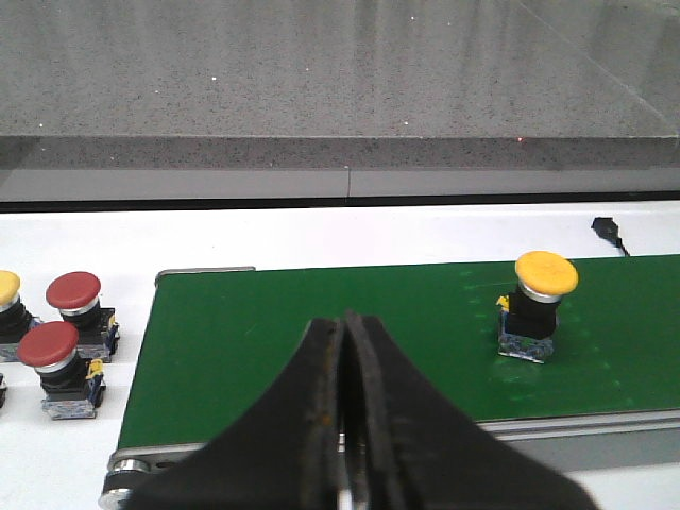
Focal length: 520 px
Operator: How far off is the spot at (567, 167) from whoever took this picture, in mm? Format: JSON
Robot: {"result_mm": 612}
Operator: How far off is the spot at (396, 77) from whoever took this picture, in mm? Format: JSON
Robot: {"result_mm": 690}
Operator: How far off is the spot at (470, 379) from whoever took this picture, in mm? Format: JSON
Robot: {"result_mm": 357}
Operator: How far off is the spot at (118, 245) from whoever took this picture, in mm? Format: JSON
Robot: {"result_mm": 548}
Operator: How far off is the spot at (139, 481) from whoever took this picture, in mm? Format: JSON
Robot: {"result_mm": 293}
Operator: How far off is the spot at (559, 214) from whoever took this picture, in mm? Format: JSON
Robot: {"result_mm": 627}
Operator: Give the 3D distance separating the spot at (559, 214) and the spot at (470, 379). I need it in mm. Format: JSON
Robot: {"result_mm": 344}
